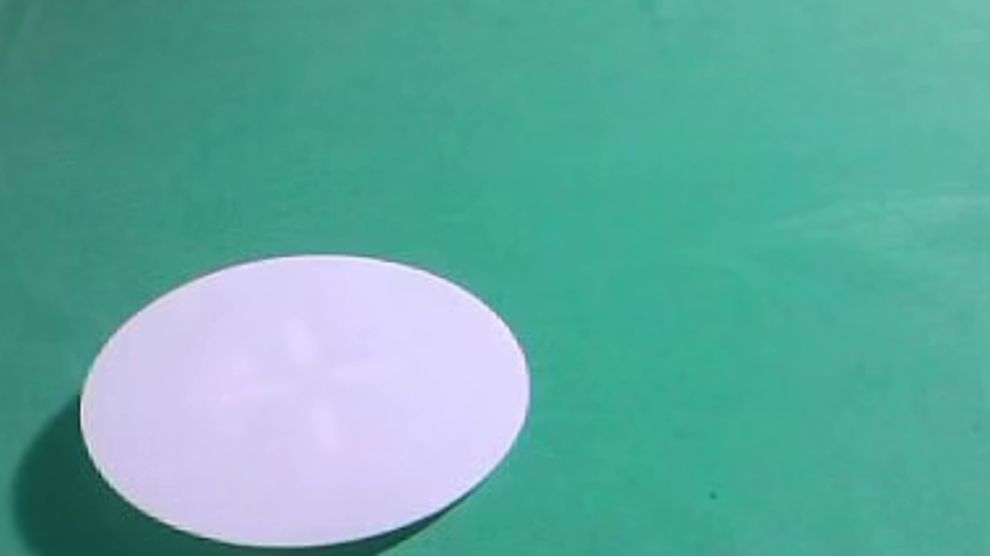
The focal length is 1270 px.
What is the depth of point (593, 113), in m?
0.474
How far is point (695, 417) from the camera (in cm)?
33.7
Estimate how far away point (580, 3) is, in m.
0.550
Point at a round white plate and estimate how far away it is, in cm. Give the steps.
Pixel: (307, 398)
Edge pixels: (81, 402), (526, 402)
Apparent size = 526 − 81 = 445 px
Actual size ≈ 11.8 cm
Distance from the camera = focal length × actual size / apparent size = 1270 × 11.8 / 445 = 33.7 cm
